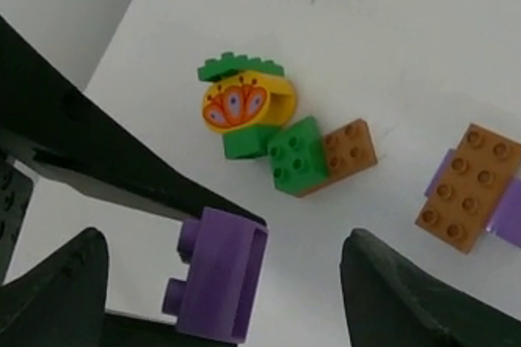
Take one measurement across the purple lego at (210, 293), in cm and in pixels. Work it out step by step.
Real span ≈ 3.1 cm
Edge pixels: (201, 337), (227, 214)
Span in the image = √((227 - 201)² + (337 - 214)²) = 126 px
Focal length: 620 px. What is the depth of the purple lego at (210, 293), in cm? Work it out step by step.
Depth = focal length × real span / span in the image = 620 × 3.1 / 126 = 15.3 cm
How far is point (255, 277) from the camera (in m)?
0.166
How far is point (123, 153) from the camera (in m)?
0.166
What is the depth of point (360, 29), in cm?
43.4
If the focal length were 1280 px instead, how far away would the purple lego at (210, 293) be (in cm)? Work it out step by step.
Depth = focal length × real span / span in the image = 1280 × 3.1 / 126 = 31.5 cm
